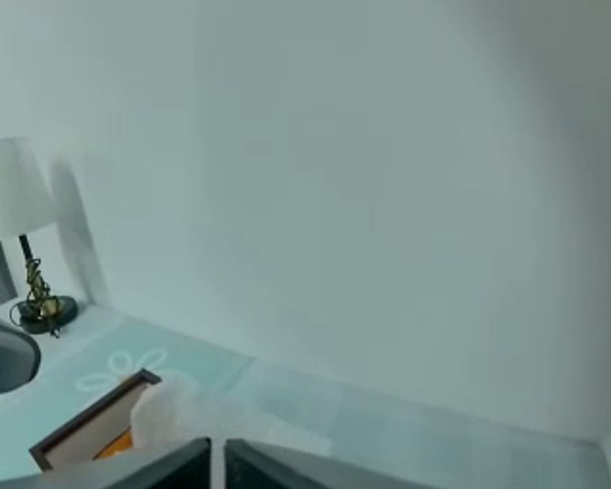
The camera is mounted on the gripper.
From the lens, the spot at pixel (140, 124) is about 368 millimetres away.
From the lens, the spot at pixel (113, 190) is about 420 millimetres away.
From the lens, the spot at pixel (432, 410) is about 335 millimetres away.
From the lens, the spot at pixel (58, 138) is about 429 millimetres away.
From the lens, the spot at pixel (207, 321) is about 431 millimetres away.
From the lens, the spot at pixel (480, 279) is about 290 millimetres away.
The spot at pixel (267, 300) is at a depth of 383 millimetres.
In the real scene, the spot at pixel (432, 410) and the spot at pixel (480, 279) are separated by 174 millimetres, point to point.
